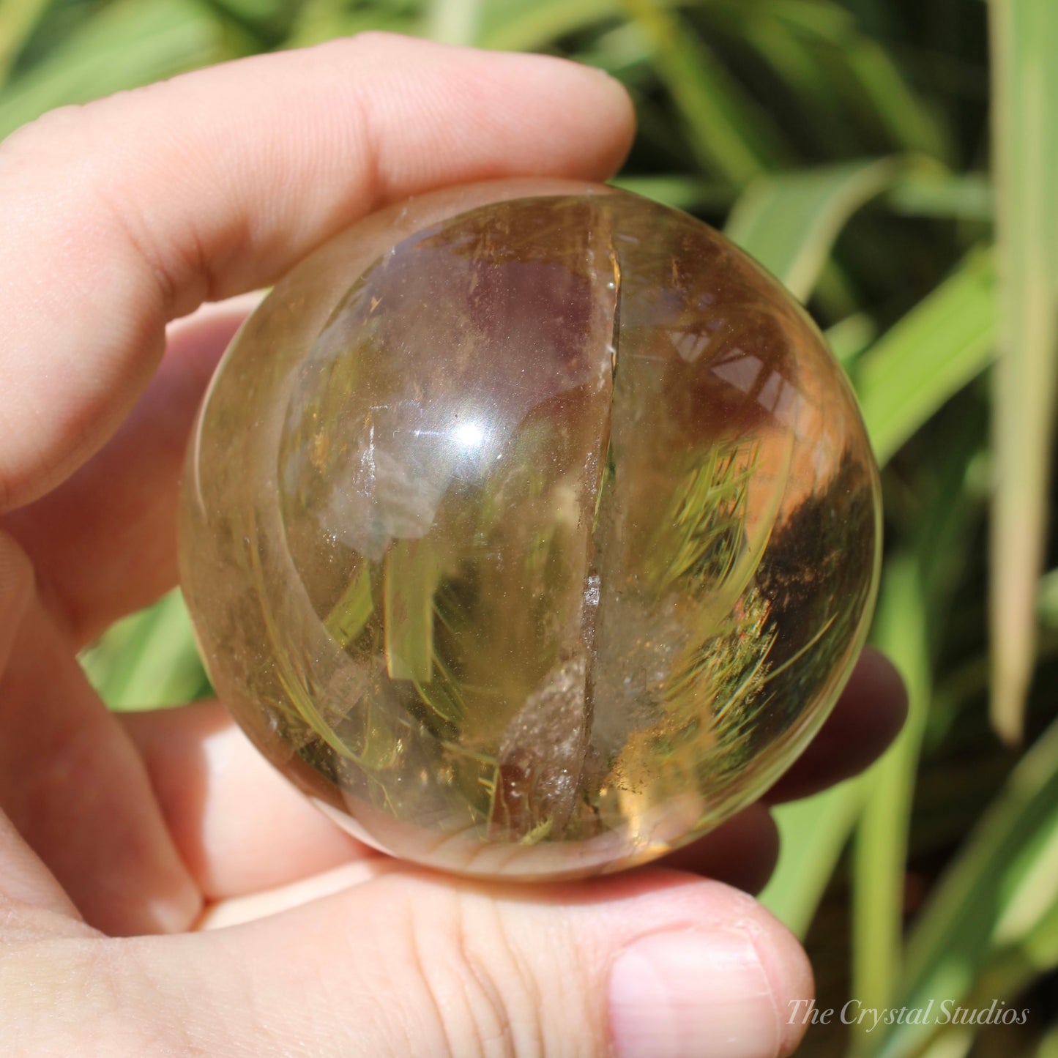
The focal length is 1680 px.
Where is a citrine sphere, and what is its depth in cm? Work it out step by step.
Position in the image: (530, 529)
Endpoints: (276, 291), (784, 767)
Apparent span = sqrt((784 - 276)**2 + (767 - 291)**2) = 696 px
True span ~ 6.7 cm
Distance = focal length * true span / apparent span = 1680 * 6.7 / 696 = 16.2 cm
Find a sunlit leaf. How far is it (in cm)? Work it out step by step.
Position in the image: (928, 356)
Endpoints: (870, 442), (991, 258)
Apparent span = sqrt((991 - 870)**2 + (442 - 258)**2) = 220 px
True span ~ 3.1 cm
Distance = focal length * true span / apparent span = 1680 * 3.1 / 220 = 23.7 cm
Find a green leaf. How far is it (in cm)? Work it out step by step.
Position in the image: (889, 794)
Endpoints: (865, 1031), (911, 556)
Apparent span = sqrt((911 - 865)**2 + (1031 - 556)**2) = 477 px
True span ~ 6.8 cm
Distance = focal length * true span / apparent span = 1680 * 6.8 / 477 = 23.9 cm
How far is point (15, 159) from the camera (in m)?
0.188
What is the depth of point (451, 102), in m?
0.214
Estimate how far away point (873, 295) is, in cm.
29.4
